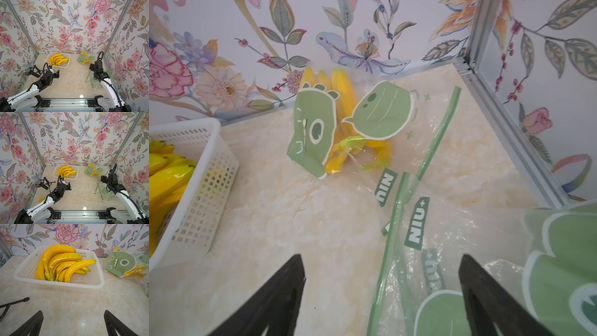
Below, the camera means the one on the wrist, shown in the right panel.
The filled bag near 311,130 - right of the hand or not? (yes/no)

no

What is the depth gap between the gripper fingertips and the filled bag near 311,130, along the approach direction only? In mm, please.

280

